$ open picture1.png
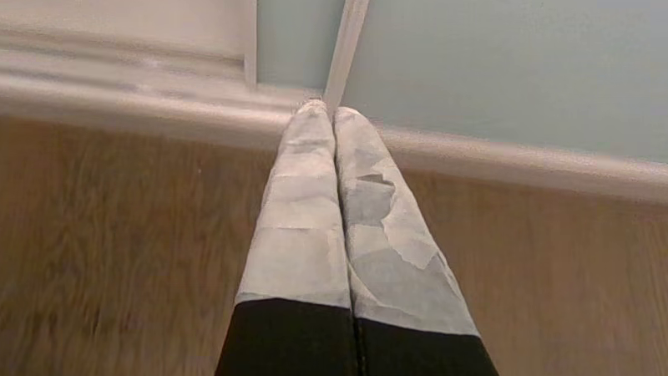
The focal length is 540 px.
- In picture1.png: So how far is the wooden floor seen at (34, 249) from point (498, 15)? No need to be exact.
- 62 cm
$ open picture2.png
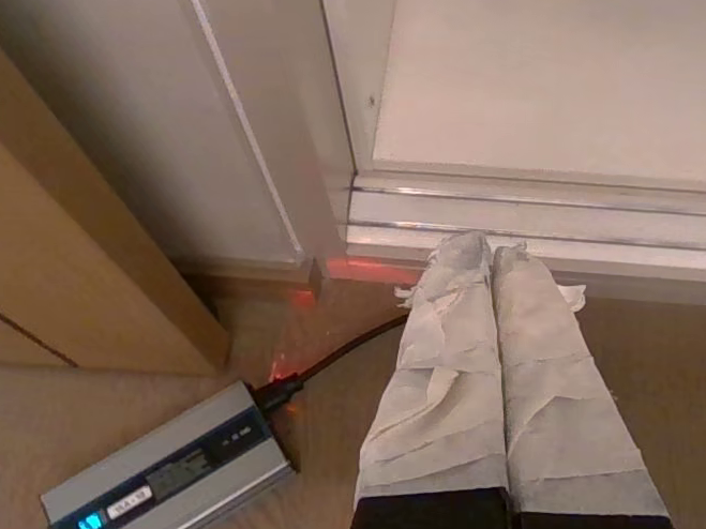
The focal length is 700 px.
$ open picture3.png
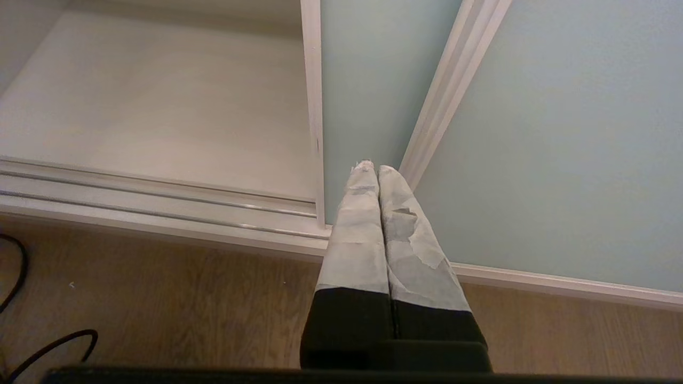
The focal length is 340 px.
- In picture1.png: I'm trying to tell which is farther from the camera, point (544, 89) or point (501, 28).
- point (544, 89)
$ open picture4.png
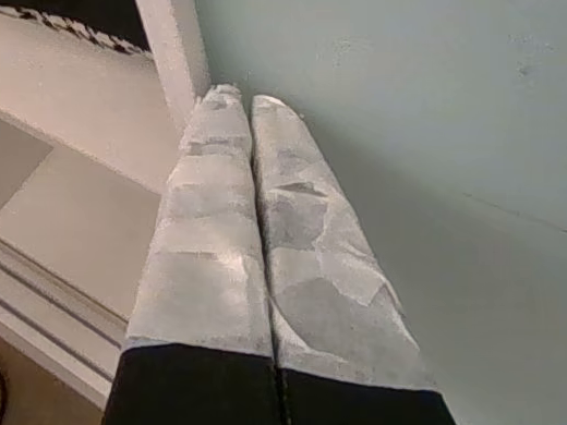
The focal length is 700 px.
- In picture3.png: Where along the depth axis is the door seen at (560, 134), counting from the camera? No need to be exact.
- 30 cm
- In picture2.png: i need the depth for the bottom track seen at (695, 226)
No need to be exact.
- 71 cm
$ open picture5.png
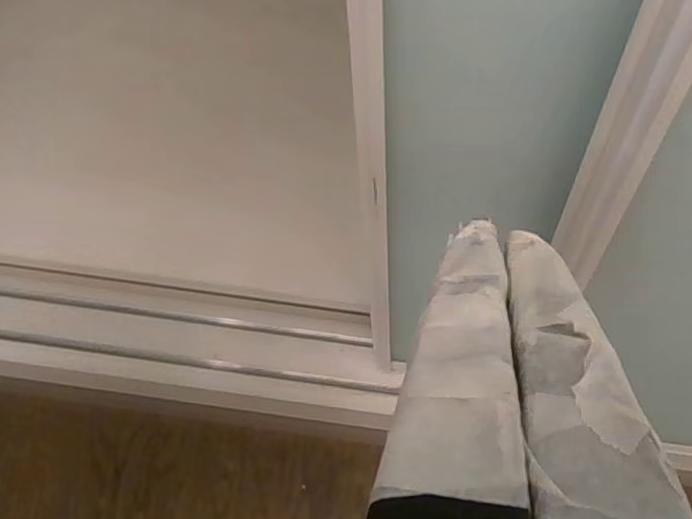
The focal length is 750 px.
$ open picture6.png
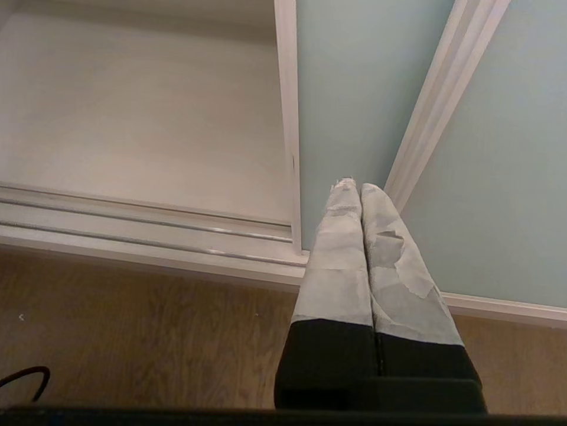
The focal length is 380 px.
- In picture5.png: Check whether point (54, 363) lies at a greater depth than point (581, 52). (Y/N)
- Y
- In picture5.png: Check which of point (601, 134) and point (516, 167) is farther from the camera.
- point (516, 167)
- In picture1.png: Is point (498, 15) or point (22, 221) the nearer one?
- point (498, 15)
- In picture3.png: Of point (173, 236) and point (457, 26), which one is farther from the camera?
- point (173, 236)
